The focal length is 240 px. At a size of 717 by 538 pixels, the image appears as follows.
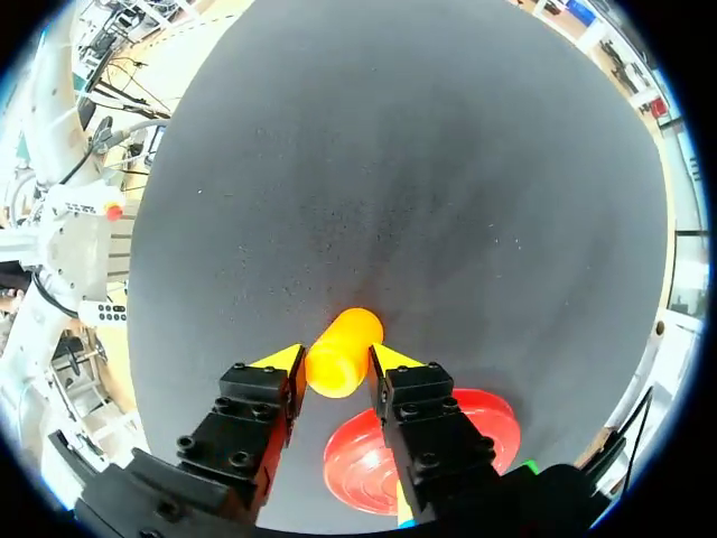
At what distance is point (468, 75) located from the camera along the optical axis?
116mm

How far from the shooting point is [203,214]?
15.2 cm

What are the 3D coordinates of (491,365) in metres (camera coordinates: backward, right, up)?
(-0.131, 0.102, -0.073)

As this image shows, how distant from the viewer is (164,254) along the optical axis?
0.528 feet

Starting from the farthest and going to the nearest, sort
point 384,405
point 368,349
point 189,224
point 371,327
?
point 189,224 → point 371,327 → point 368,349 → point 384,405

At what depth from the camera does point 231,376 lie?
0.07m

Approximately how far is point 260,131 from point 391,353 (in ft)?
0.52

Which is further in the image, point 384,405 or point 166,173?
point 166,173

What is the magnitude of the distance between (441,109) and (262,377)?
0.579ft

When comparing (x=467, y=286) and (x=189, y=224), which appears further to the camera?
(x=189, y=224)

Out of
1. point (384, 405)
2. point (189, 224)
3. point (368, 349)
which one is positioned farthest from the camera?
point (189, 224)

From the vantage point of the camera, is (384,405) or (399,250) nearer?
(384,405)

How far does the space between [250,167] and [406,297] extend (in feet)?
0.43

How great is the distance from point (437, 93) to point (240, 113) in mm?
144

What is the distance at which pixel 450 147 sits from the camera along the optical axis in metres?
0.12

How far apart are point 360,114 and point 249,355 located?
0.601ft

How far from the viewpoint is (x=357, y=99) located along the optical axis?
0.13 meters

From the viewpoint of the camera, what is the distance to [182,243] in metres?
0.16

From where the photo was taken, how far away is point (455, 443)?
47 millimetres

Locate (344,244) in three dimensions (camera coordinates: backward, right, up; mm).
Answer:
(-139, 0, 10)

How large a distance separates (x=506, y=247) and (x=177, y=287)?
9.68 inches

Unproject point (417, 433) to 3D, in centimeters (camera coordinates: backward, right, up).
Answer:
(-5.4, 2.1, -5.0)

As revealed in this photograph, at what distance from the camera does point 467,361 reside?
0.13m
